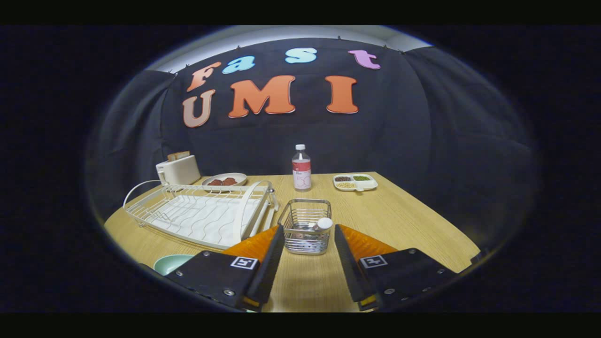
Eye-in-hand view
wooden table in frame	True
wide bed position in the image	Wide bed not visible
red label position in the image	(301, 167)
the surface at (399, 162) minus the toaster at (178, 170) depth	0.236 metres
